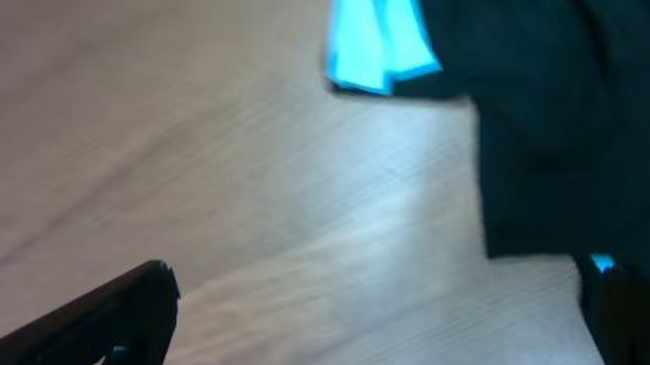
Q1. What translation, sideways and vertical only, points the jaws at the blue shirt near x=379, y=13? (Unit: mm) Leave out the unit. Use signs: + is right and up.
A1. -6, 13

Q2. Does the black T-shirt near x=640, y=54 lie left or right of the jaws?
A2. right

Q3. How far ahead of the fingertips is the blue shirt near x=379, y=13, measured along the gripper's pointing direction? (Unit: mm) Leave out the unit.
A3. 227

